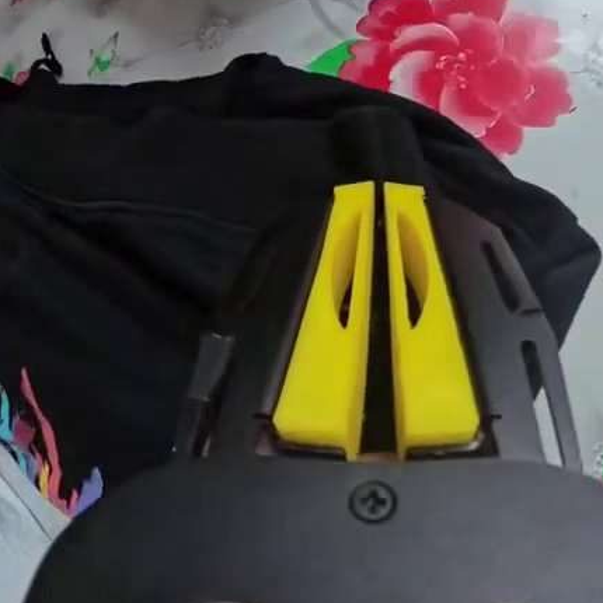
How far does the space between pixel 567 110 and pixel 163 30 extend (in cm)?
37.7

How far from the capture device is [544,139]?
0.654ft

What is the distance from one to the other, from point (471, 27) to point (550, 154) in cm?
10.9

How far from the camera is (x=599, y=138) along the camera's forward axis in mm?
185

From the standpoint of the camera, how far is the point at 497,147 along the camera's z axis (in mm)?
211

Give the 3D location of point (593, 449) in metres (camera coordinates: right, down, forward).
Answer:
(0.170, 0.102, 0.197)

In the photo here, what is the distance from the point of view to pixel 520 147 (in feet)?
0.68

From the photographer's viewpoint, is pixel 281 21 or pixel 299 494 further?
pixel 281 21

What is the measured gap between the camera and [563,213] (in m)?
0.18

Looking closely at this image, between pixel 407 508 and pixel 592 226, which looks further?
pixel 592 226

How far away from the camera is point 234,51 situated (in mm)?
287

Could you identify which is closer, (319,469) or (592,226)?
(319,469)

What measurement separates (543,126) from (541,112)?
0.033 feet

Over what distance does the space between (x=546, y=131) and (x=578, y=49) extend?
7.0cm

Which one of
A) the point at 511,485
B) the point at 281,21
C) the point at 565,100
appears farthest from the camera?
the point at 281,21

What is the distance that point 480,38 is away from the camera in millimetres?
209

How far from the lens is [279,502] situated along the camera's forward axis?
55 mm

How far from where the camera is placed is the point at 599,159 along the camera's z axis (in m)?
0.19

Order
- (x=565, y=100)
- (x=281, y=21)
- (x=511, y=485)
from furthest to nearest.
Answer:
(x=281, y=21)
(x=565, y=100)
(x=511, y=485)

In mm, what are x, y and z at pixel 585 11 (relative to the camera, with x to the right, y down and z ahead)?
(200, -192, 177)

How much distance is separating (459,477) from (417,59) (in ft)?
0.87

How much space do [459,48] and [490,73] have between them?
30mm

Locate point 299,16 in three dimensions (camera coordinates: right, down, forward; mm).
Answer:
(-7, -227, 263)
